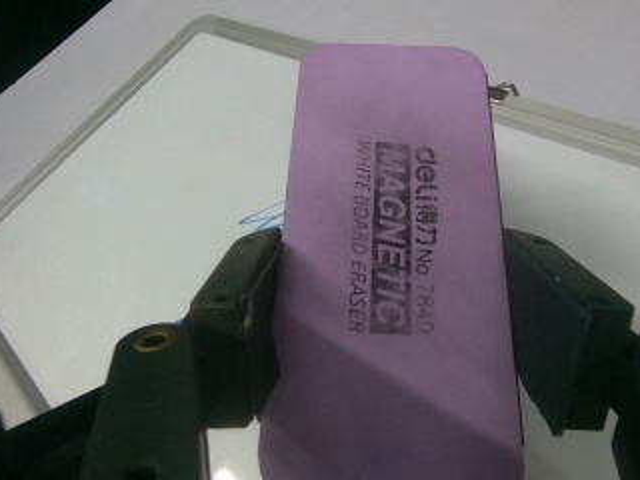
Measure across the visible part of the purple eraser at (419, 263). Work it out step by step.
True size ≈ 4.5 cm
Edge pixels: (283, 263), (503, 263)
Apparent size = 503 − 283 = 220 px
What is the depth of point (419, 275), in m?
0.088
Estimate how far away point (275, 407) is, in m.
0.083
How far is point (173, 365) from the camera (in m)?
0.061
